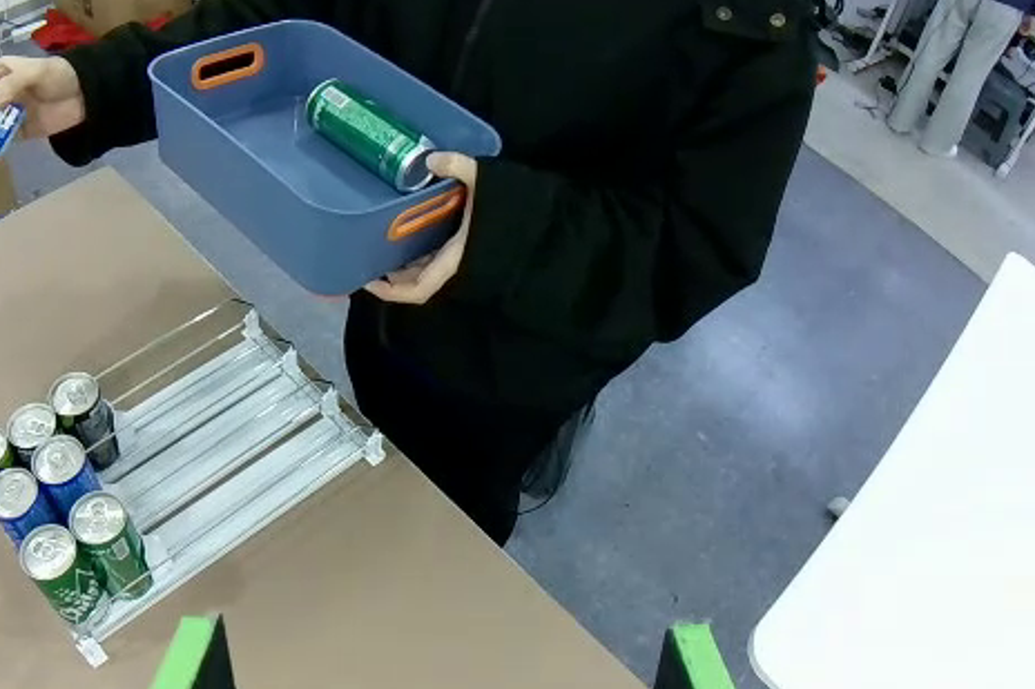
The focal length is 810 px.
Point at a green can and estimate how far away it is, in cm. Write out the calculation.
Pixel: (340, 112)
Edges: (354, 160), (387, 112)
Apparent size = sqrt((387 - 354)**2 + (160 - 112)**2) = 58 px
True size ~ 5.3 cm
Distance = focal length * true size / apparent size = 810 * 5.3 / 58 = 74.0 cm
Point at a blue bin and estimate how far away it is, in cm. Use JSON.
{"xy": [335, 228], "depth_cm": 56.0}
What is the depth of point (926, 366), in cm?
229.3
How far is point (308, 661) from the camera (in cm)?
73.7
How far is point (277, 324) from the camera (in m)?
2.10
